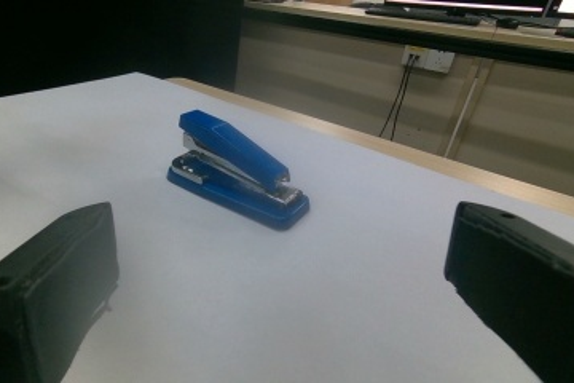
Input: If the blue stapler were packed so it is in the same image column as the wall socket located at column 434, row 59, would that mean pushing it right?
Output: yes
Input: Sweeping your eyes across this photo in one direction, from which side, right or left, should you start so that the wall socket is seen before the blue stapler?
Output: right
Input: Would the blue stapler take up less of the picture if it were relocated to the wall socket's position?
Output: yes
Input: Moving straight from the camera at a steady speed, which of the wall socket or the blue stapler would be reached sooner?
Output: the blue stapler
